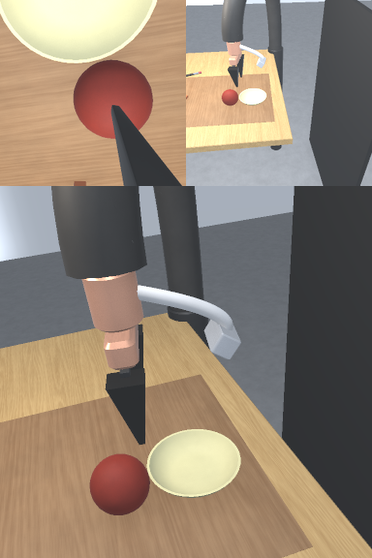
Prompt: camera to the ball located at (109, 91) distance pls
1: 38 centimeters
2: 15 centimeters
3: 59 centimeters
4: 24 centimeters
Response: 2

Prompt: So is the spot at pixel (123, 94) further from the camera than 10 centimeters, would you say?
1: Yes
2: No
Response: 1

Prompt: the spot at pixel (96, 47) vs the spot at pixel (53, 77), which is further away
1: the spot at pixel (53, 77)
2: the spot at pixel (96, 47)
Response: 1

Prompt: Tell me if the spot at pixel (144, 119) is beyond 9 centimeters from the camera.
1: Yes
2: No
Response: 1

Prompt: If I drew a straight line from the ball located at (109, 91) to the spot at pixel (96, 47), how long would it be?
1: 4 centimeters
2: 11 centimeters
3: 7 centimeters
4: 17 centimeters
Response: 1

Prompt: How far away does the spot at pixel (163, 14) sit from the point where this was shot?
1: 34 centimeters
2: 18 centimeters
3: 123 centimeters
4: 64 centimeters
Response: 2

Prompt: How far off is the spot at pixel (143, 103) from whoever took this picture?
1: 16 centimeters
2: 10 centimeters
Response: 1

Prompt: Between the spot at pixel (106, 50) and the spot at pixel (123, 94), what's the distance?
1: 4 centimeters
2: 12 centimeters
3: 22 centimeters
4: 7 centimeters
Response: 1

